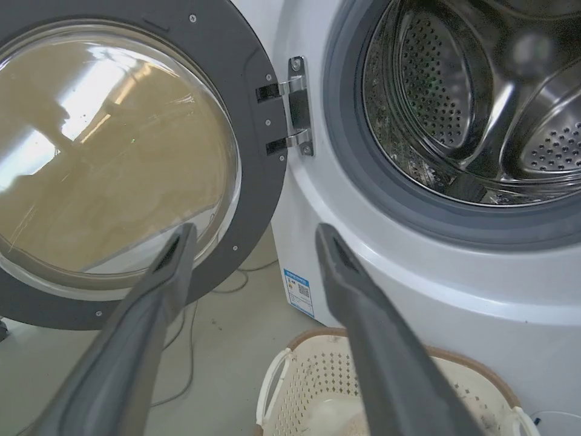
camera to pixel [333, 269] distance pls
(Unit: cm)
9.1
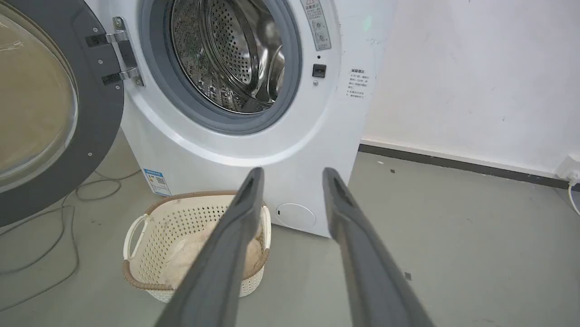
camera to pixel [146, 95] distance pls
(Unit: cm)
52.9
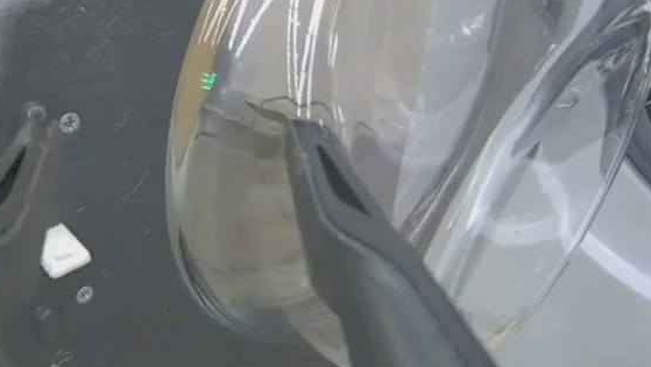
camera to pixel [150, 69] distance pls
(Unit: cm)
20.0
